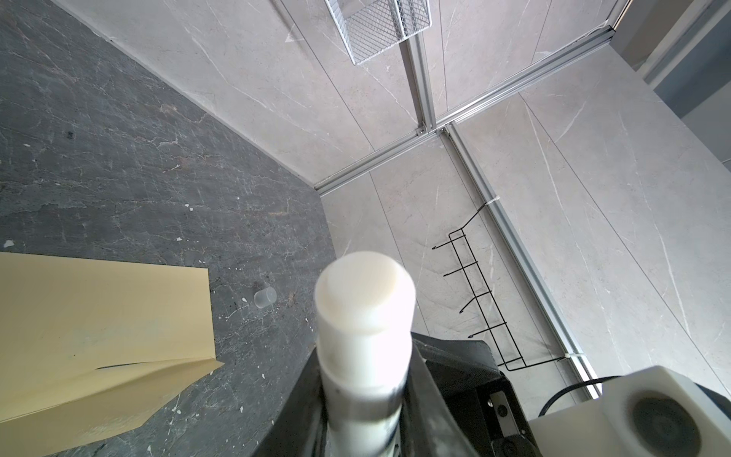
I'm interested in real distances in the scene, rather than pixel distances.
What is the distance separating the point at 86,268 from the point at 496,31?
2.666 ft

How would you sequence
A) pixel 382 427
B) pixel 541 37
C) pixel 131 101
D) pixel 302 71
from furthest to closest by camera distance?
pixel 541 37
pixel 302 71
pixel 131 101
pixel 382 427

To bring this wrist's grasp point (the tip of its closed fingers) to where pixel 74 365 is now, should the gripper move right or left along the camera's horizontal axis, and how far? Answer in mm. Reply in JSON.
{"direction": "left", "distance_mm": 232}

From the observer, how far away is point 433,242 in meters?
0.752

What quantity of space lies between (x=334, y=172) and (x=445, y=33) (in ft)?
1.569

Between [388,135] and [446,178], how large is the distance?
0.721 ft

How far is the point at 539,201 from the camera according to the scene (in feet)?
2.230

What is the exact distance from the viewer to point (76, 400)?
200 mm

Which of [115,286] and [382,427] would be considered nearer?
[382,427]

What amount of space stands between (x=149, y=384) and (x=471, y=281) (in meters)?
0.666

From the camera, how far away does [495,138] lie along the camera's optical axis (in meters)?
0.759

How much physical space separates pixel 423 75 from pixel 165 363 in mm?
667

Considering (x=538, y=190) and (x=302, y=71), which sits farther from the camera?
(x=538, y=190)

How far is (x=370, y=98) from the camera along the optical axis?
0.649 meters

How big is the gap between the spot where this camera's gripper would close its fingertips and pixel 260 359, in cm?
35.1

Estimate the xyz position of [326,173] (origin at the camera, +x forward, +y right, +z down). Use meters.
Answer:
(0.858, -0.131, -0.134)

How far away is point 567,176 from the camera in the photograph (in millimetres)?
671

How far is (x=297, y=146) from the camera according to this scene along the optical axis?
0.697 metres

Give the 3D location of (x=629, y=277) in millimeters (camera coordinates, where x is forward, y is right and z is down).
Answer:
(580, 602, 131)

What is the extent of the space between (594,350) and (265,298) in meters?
0.708

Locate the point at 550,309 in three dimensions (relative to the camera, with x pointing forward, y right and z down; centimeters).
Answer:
(59.7, 43.5, 20.4)

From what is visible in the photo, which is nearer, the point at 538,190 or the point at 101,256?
the point at 101,256

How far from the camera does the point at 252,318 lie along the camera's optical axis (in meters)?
0.390

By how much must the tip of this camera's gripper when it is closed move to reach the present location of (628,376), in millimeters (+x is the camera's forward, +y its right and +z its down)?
(22, 121, 18)

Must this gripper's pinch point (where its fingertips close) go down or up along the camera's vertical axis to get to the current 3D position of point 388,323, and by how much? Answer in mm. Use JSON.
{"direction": "up", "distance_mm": 30}

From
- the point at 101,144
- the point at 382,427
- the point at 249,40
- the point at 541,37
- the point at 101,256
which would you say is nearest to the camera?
the point at 382,427

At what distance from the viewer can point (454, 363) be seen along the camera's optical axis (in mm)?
140
